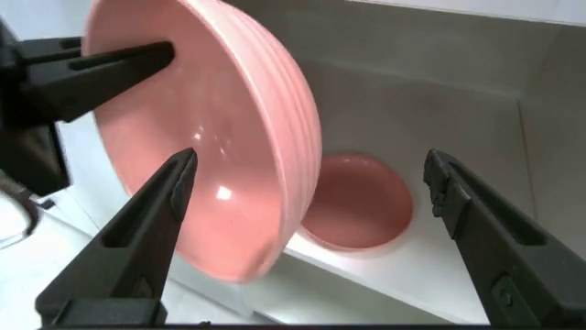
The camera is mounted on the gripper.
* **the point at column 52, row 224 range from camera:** 903 mm
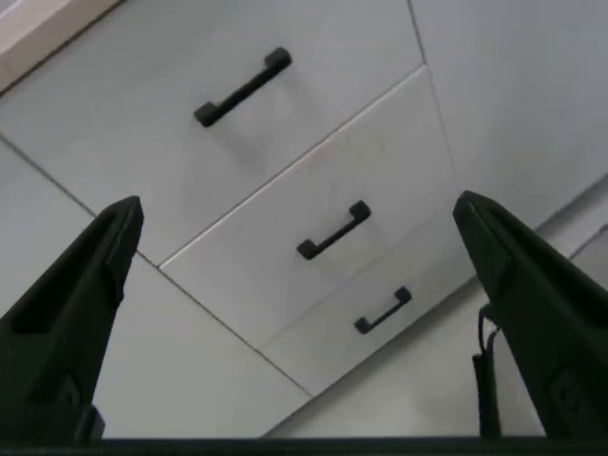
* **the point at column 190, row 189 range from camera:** 416 mm
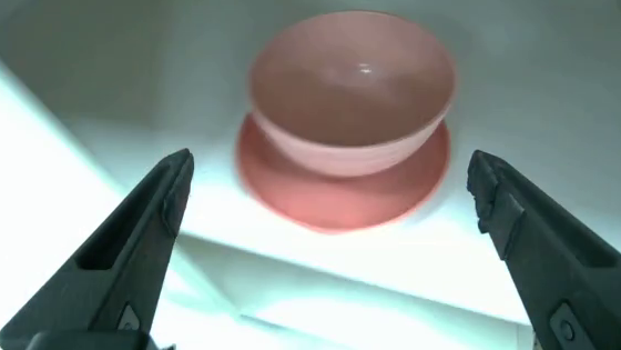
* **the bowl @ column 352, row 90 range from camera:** 295 mm
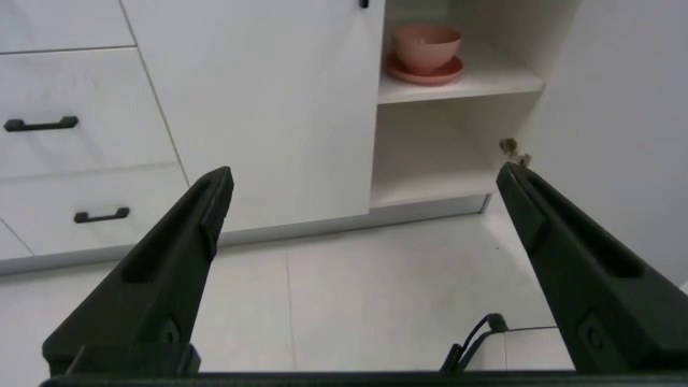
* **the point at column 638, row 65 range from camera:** 566 mm
